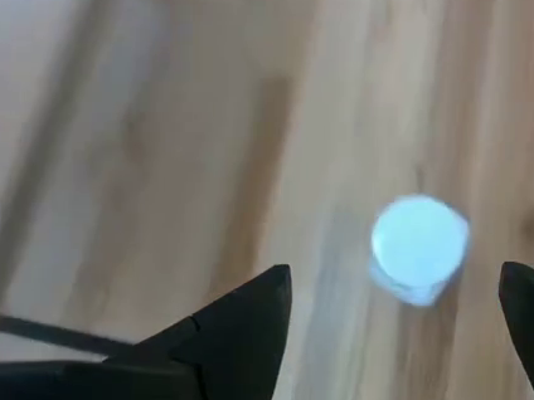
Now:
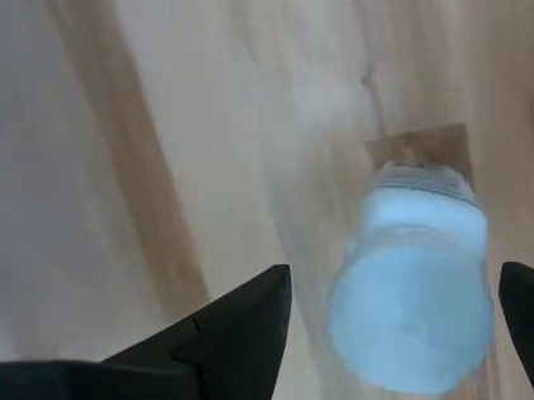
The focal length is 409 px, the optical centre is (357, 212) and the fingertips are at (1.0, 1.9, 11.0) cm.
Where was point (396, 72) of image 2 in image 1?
[439, 171]
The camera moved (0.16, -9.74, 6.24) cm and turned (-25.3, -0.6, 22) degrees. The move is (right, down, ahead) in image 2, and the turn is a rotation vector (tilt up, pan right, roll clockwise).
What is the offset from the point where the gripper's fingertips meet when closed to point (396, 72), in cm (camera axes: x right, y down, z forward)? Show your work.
In image 1: (439, 171)
Lens distortion: small
Corrected for the turn = (439, 171) rotated by (25.3, 0.6, -22) degrees = (394, -66)
Shift in y = -66 - 72 = -138 px
Pixels from centre = -66 - 212 = -278 px
Depth = (focal length * move down - pixels from centre * move ahead) / shift = (409 * (-9.74) - (-278) * 6.24) / (-138) = (-3983.66 - (-1734.72)) / (-138) = -2248.94 / (-138) = 16.3 cm
Right of the camera = (x - centre x) * depth / focal length = (396 - 357) * 16.3 / 409 = 1.6 cm
Down from the camera = (y - centre y) * depth / focal length = (72 - 212) * 16.3 / 409 = -5.6 cm
Offset = (right, down, depth) - fingertips = (1.6, -5.6, 16.3) - (1.0, 1.9, 11.0) = (0.6, -7.5, 5.3) cm
Between the fingers? no
